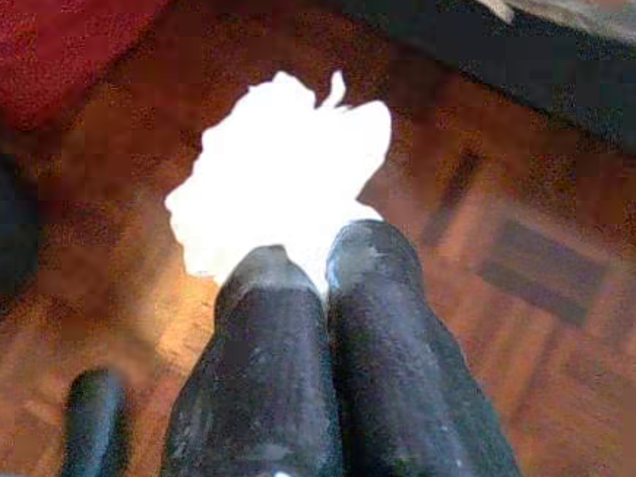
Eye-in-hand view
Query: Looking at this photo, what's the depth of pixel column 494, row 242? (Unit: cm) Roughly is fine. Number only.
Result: 65
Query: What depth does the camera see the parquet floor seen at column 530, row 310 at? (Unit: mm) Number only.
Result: 646
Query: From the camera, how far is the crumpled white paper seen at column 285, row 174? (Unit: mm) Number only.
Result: 101
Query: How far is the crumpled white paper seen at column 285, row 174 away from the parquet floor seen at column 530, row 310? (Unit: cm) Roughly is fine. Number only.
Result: 60
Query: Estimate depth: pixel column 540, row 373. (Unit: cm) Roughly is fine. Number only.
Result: 64
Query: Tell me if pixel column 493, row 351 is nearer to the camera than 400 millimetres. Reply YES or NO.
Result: NO
